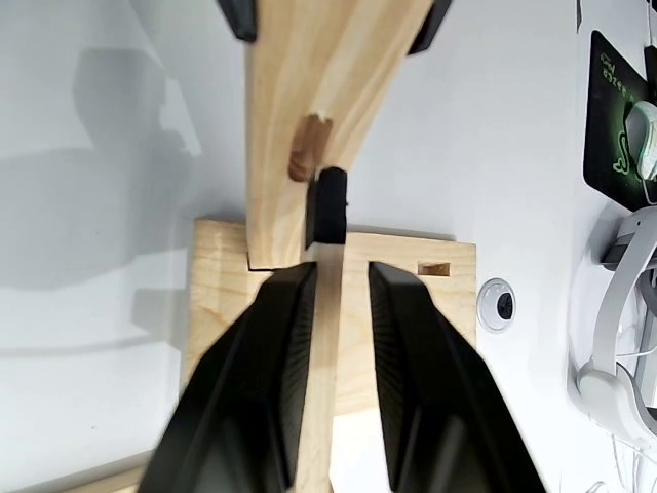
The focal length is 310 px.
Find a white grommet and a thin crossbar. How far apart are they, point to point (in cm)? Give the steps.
White grommet: at (494, 305), depth ≈ 32.9 cm
Thin crossbar: at (325, 309), depth ≈ 10.8 cm
Offset in the image plane ≈ 17.3 cm
Depth offset = 32.9 - 10.8 = 22.1 cm
Distance = √(offset in the image plane² + depth offset²) = √(17.3² + 22.1²) = 28.1 cm
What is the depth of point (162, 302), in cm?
20.2
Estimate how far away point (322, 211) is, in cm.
10.5
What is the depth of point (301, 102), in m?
0.080
